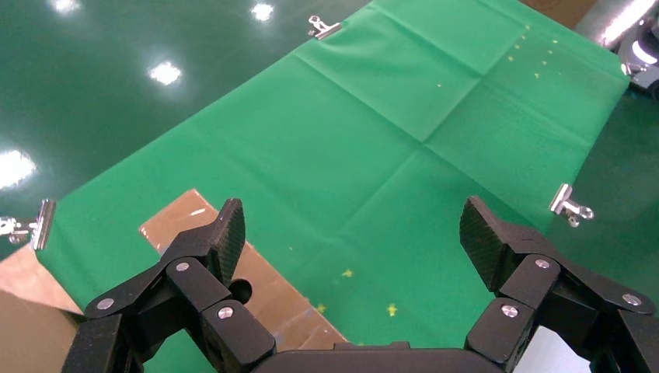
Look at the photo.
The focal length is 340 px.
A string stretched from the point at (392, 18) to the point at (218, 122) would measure 0.509 m.
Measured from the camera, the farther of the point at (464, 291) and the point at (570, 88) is the point at (570, 88).
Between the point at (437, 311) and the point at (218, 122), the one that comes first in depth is the point at (437, 311).
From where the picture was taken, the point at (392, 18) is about 0.822 m away.
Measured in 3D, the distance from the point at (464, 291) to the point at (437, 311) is 0.056 m.
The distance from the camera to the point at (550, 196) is 0.624 m.
